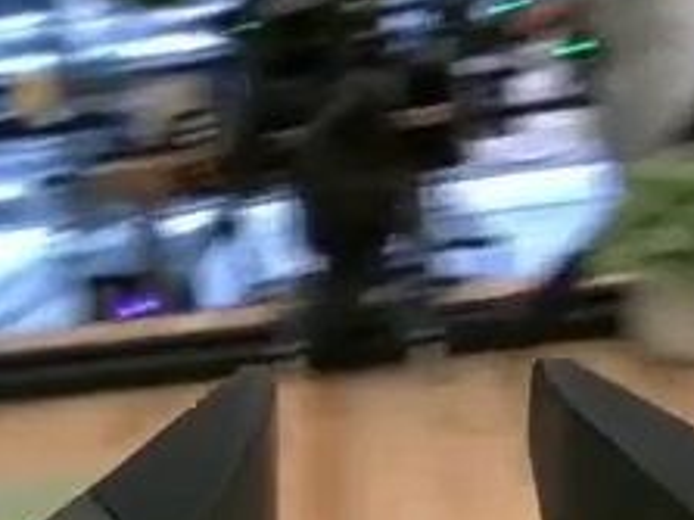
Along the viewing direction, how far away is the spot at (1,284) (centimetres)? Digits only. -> 366.7
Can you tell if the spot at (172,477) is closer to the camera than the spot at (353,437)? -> Yes
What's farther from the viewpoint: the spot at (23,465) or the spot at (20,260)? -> spot at (20,260)
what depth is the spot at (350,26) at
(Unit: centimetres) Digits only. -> 59.6
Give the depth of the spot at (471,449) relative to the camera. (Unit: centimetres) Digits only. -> 61.0
